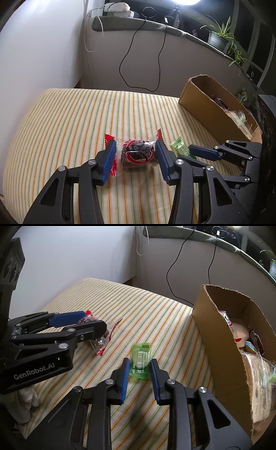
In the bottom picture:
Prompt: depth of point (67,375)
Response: 11.3 centimetres

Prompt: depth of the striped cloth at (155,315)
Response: 17.2 centimetres

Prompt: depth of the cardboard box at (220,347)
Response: 9.2 centimetres

